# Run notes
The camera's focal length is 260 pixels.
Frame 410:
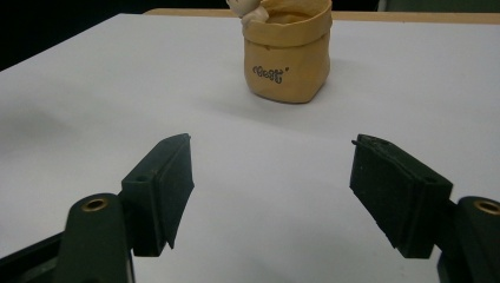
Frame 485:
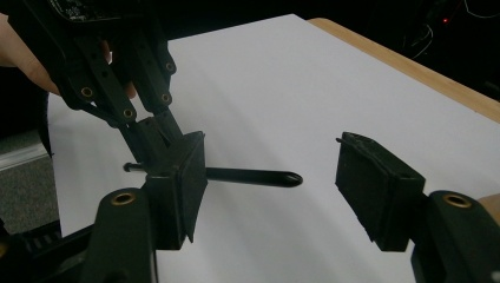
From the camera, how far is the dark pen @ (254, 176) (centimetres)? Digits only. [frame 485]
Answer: 12.3
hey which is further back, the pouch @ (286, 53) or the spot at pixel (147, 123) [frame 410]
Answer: spot at pixel (147, 123)
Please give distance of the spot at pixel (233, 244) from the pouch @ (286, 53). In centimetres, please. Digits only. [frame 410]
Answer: 15.2
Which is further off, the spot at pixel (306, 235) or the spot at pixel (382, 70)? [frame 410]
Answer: spot at pixel (382, 70)
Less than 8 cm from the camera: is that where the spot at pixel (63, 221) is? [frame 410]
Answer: No
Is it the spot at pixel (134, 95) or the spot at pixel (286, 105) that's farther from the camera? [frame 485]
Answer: spot at pixel (286, 105)
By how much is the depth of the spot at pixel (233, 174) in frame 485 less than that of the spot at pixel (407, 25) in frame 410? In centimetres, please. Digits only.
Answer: 20.0
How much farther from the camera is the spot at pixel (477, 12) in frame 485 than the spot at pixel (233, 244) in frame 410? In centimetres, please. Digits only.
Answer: 115.5
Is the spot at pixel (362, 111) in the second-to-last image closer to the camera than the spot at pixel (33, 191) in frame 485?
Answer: Yes
